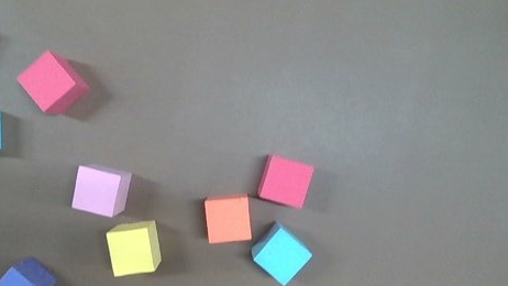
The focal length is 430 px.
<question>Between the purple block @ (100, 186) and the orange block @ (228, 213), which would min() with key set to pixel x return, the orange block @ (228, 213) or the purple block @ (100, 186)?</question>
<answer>the purple block</answer>
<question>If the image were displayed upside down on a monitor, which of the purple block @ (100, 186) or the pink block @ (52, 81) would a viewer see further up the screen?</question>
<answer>the purple block</answer>
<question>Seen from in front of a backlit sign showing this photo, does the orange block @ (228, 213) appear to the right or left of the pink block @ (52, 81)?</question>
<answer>right</answer>
